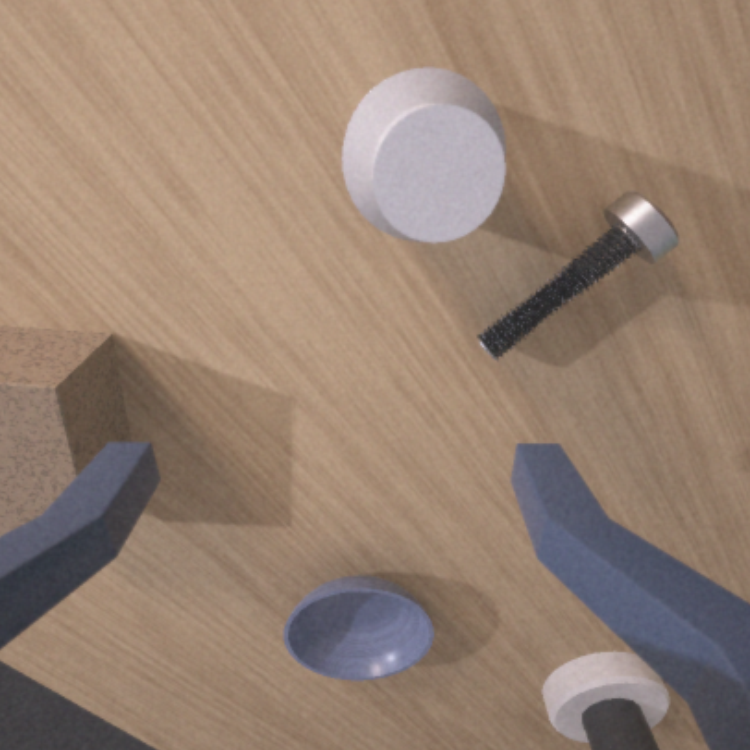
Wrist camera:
Operator: Tell me if the box near [4, 418] is further right than the fingers. Answer yes or no.
Robot: no
Operator: Quick sanity check: is the bowl near [359, 629] closer than 6 inches to the end effector tips? Answer yes or no.
Robot: no
Operator: From the wrist camera, does point [446, 593] show up left or right of the gripper?
Robot: right
Operator: Verify: TCP axis passes within 1.1 inches of the bottle near [425, 156]. Answer yes or no.
Robot: no
Operator: In the image from the wrist camera, what shift lines the gripper up on the bolt near [625, 237]?
Robot: 4.4 inches to the right and 1.0 inches up
Operator: Point [130, 61] sideways from the fingers: how far?
Robot: 3.3 inches to the left
